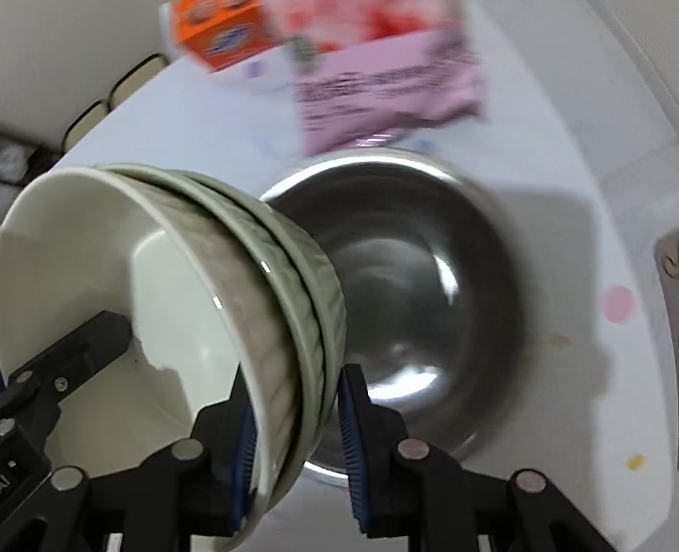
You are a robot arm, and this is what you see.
In three-dimensional space, how far apart are point (426, 477) and the steel basin near (418, 281)? Reply in plain English. Straight line: 7.1 inches.
What's the spatial distance between point (193, 476) and the stacked bowls near (159, 320)? Reply in plain English. Roughly 3.1 inches in a straight line.
Estimate the true distance between point (476, 486) and point (518, 276). Reply in plain English. About 5.1 inches apart.
How far off is point (518, 276) from whoever took this picture? Reply in plain English. About 7.1 inches.
